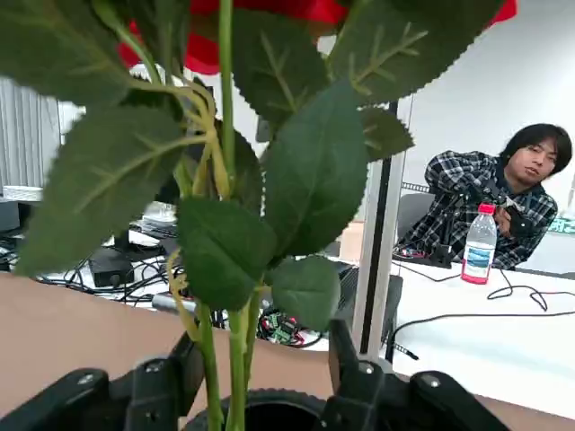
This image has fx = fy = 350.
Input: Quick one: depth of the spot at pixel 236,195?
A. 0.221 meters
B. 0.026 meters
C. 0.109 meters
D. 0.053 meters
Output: C
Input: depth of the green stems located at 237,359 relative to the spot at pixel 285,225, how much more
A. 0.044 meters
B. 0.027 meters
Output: B
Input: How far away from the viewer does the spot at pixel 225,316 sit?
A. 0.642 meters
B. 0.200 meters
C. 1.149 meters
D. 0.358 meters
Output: A
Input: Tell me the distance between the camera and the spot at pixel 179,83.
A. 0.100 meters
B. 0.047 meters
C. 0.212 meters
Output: A
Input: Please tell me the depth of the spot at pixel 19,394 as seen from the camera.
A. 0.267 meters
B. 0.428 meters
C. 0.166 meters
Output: B
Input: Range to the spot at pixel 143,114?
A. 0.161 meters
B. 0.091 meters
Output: B
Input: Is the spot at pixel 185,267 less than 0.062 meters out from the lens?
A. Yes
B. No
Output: B
